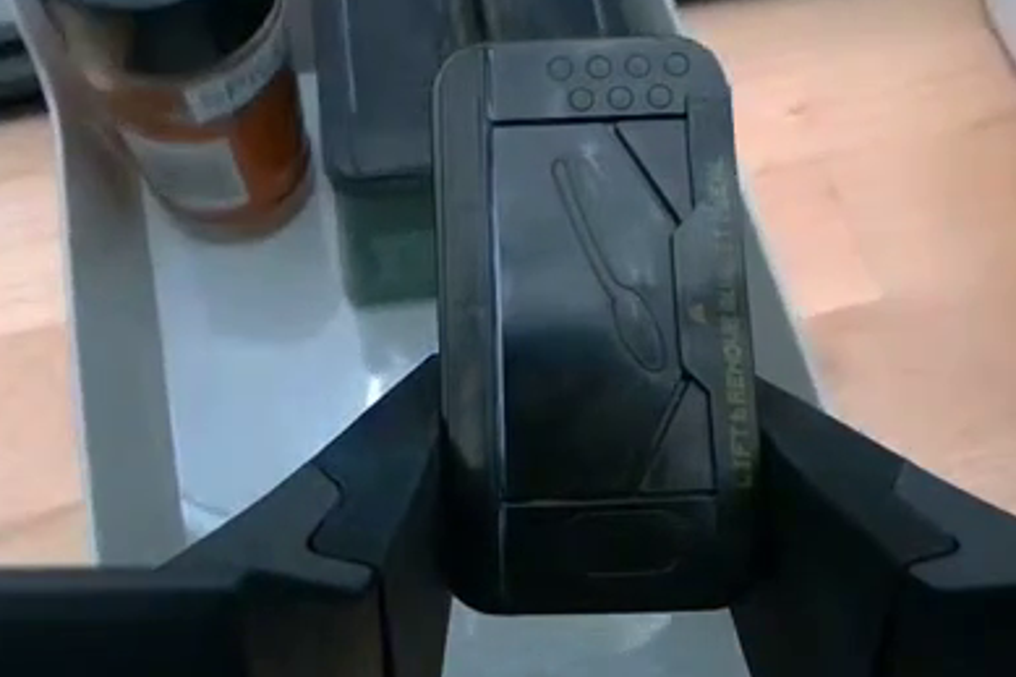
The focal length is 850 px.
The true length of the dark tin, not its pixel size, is 55 millimeters.
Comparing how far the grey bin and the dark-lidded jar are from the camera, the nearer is the dark-lidded jar.
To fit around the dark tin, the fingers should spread 30 millimeters.
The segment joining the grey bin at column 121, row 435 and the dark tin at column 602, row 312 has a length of 138 millimeters.
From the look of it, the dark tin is 81 millimeters from the camera.
